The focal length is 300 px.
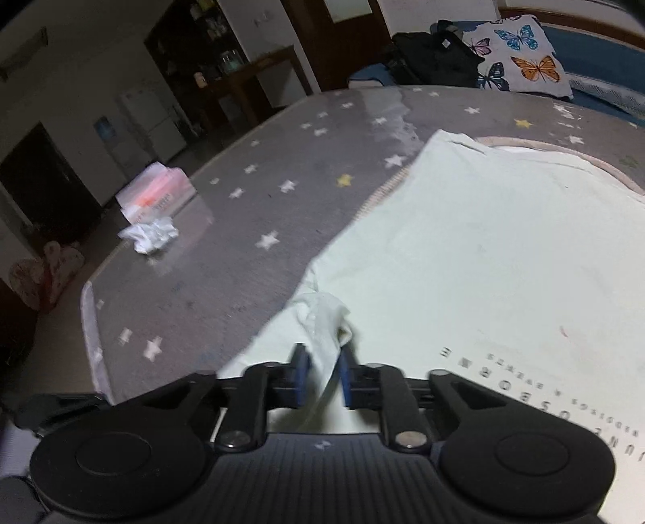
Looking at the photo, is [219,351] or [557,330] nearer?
[557,330]

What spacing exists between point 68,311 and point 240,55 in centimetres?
316.0

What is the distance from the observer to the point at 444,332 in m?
0.165

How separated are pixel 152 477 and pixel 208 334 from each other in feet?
0.684

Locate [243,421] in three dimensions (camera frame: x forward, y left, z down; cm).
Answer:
(6.6, 2.0, 3.5)

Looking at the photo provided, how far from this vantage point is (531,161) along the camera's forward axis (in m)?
0.227

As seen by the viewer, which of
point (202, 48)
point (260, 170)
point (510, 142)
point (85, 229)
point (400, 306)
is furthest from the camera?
point (85, 229)

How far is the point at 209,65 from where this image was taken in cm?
294.6

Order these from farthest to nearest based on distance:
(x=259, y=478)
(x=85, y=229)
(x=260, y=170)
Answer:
(x=85, y=229)
(x=260, y=170)
(x=259, y=478)

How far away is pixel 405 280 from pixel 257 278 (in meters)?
0.128

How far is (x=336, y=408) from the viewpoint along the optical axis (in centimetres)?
13.9

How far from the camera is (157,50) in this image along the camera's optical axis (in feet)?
10.218

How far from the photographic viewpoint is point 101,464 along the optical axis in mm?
37

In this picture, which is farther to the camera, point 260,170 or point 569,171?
point 260,170

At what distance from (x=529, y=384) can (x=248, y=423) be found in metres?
0.142

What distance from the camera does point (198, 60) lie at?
296.4 cm

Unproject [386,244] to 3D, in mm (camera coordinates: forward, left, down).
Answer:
(226, -49, -26)

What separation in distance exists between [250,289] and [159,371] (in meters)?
0.114

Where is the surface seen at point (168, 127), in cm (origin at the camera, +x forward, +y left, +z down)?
(379.9, 241.9, -237.0)

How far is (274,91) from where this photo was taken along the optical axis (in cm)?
271.6

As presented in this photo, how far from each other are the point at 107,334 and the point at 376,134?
1.453 feet

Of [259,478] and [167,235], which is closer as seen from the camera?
[259,478]

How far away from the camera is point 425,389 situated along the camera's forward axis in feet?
0.264
